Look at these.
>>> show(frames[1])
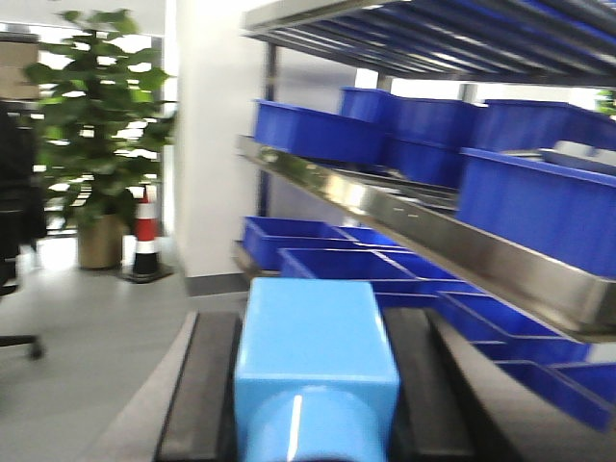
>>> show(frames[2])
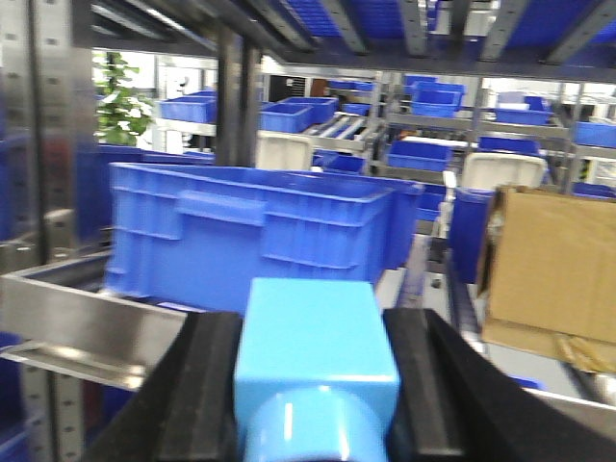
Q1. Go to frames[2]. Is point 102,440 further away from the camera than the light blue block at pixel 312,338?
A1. no

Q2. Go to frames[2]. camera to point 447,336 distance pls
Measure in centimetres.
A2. roughly 10 cm

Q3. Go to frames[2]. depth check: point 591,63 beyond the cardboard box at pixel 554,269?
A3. yes

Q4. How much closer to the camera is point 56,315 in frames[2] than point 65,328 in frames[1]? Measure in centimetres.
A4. 187 cm

